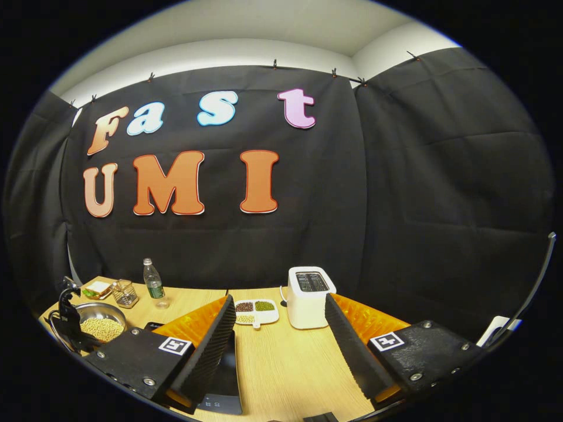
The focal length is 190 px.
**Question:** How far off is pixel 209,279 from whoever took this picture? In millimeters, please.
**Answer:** Approximately 776 millimetres.

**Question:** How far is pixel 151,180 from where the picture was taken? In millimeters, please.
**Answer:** About 704 millimetres.

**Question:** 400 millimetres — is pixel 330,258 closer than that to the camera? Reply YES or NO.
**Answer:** NO

